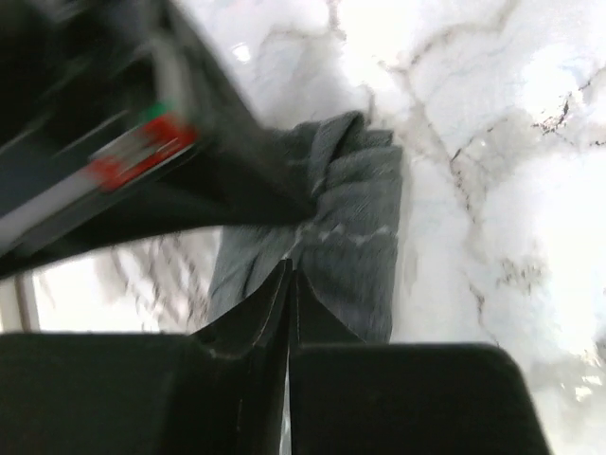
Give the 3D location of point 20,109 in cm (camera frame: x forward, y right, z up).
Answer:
(6.1, -4.7, 2.0)

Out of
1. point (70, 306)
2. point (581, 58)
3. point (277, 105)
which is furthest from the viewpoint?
point (70, 306)

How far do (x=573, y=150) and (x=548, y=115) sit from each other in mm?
16

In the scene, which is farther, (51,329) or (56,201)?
(51,329)

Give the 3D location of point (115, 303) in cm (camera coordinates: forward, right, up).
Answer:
(21.4, -11.1, -4.2)

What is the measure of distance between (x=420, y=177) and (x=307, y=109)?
0.06m

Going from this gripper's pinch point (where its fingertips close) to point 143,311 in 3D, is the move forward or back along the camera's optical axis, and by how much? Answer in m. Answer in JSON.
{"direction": "forward", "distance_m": 0.058}

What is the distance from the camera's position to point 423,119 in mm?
151

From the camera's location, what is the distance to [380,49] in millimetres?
154

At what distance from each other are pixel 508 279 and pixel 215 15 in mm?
177

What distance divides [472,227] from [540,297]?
0.122 feet

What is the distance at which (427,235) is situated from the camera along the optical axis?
6.11 inches

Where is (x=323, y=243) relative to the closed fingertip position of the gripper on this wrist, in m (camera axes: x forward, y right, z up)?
(0.005, 0.014, 0.014)

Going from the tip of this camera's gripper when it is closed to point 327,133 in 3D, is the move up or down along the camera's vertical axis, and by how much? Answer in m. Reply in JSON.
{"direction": "up", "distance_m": 0.058}

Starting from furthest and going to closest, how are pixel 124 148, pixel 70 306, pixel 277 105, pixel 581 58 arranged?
1. pixel 70 306
2. pixel 277 105
3. pixel 581 58
4. pixel 124 148

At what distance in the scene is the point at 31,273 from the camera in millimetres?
233

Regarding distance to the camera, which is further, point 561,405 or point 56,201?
point 561,405

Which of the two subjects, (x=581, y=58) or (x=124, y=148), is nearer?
(x=124, y=148)

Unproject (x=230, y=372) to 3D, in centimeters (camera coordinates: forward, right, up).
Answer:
(4.3, -0.9, -1.6)

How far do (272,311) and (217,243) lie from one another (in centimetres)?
9.8

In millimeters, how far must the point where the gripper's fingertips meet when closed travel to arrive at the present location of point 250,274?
24

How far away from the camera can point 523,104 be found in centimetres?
13.9

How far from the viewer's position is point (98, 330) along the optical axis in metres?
0.22

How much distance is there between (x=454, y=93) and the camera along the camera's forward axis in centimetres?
14.7

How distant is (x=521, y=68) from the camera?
13.9cm

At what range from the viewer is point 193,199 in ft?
0.38
